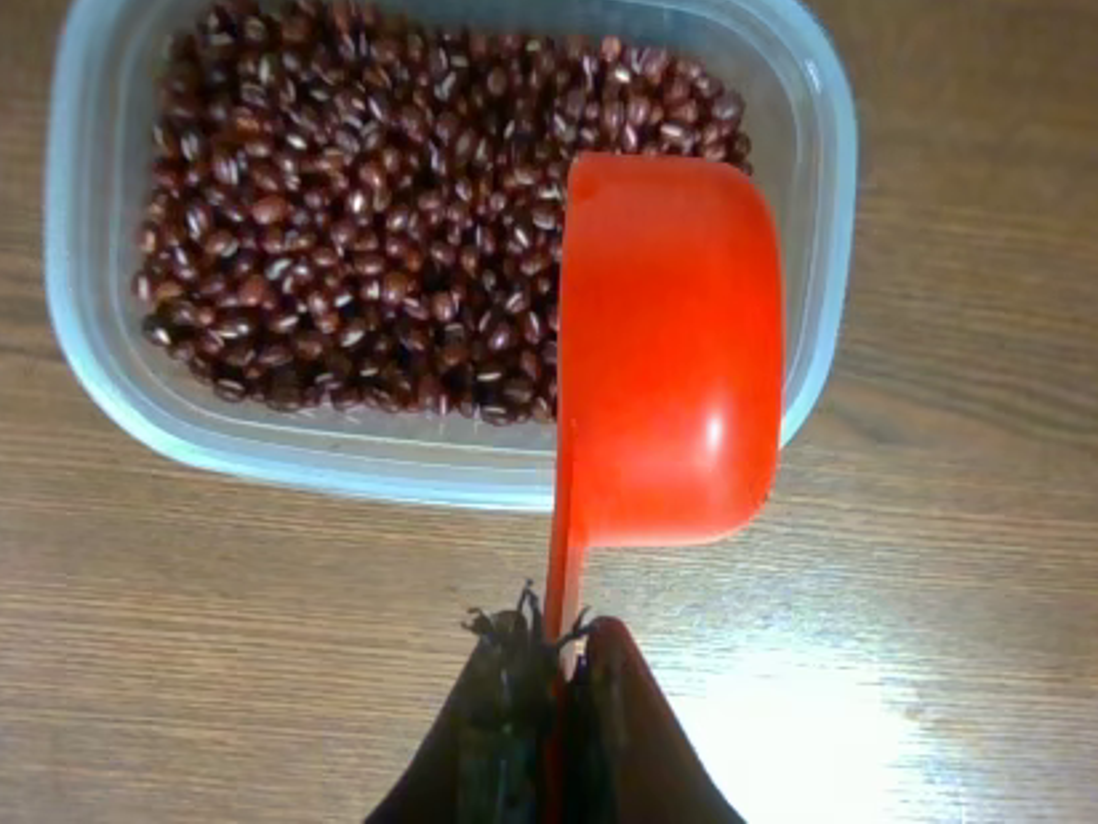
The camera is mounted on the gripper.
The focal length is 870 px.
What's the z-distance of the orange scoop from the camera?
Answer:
10cm
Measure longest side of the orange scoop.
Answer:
5cm
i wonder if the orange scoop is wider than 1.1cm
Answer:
yes
